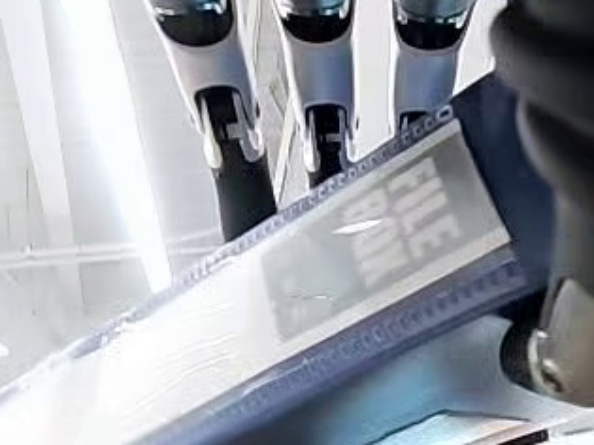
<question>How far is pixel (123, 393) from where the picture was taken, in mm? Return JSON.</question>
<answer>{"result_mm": 111}</answer>
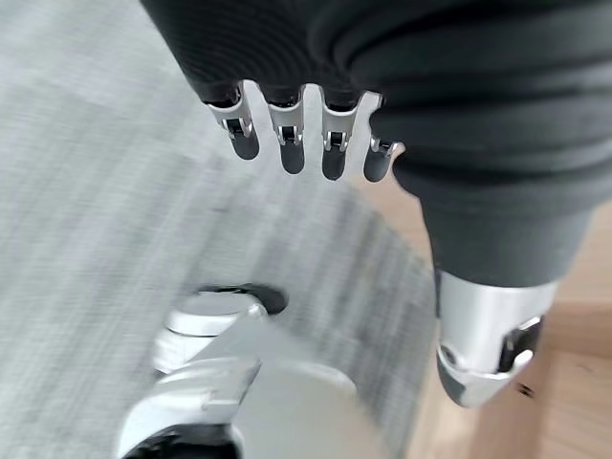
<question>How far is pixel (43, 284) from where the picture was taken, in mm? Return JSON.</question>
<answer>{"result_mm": 514}</answer>
